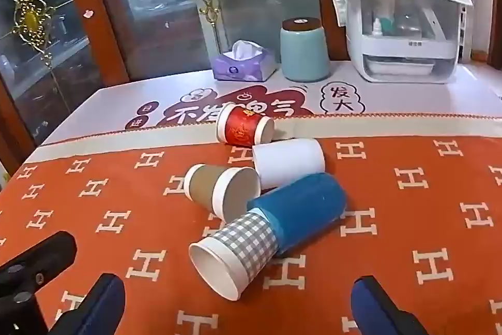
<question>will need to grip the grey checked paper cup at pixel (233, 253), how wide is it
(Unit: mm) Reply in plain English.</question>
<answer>The real-world width of the grey checked paper cup at pixel (233, 253) is close to 61 mm.</answer>
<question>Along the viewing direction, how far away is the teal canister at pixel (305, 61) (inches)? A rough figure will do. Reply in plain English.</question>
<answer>From where the picture was taken, the teal canister at pixel (305, 61) is about 26 in away.</answer>
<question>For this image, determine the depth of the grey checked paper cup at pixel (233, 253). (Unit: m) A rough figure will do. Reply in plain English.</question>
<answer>Relative to the camera, the grey checked paper cup at pixel (233, 253) sits at a depth of 0.30 m.</answer>
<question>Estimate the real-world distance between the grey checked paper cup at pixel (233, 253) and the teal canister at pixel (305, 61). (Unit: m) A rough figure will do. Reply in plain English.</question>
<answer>The direct distance between the grey checked paper cup at pixel (233, 253) and the teal canister at pixel (305, 61) works out to 0.52 m.</answer>
